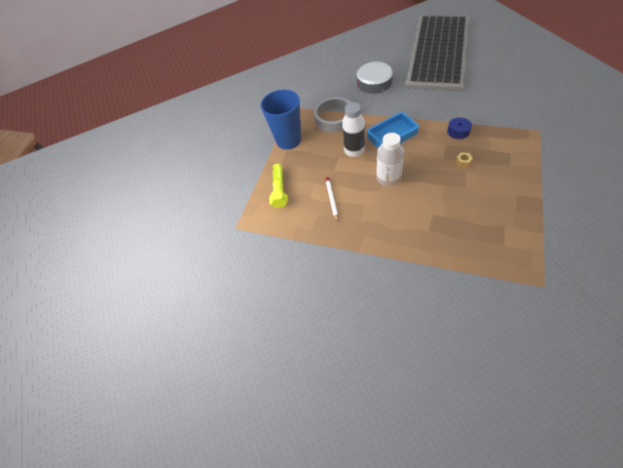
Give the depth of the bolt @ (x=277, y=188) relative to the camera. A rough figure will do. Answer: 0.73 m
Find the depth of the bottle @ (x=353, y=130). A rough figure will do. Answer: 0.73 m
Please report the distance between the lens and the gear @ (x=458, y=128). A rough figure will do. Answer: 0.77 m
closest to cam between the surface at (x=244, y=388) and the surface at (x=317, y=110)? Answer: the surface at (x=244, y=388)
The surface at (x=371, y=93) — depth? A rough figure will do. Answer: 0.89 m
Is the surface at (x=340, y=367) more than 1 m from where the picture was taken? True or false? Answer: false
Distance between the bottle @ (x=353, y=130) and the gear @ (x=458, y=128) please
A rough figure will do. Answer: 0.23 m
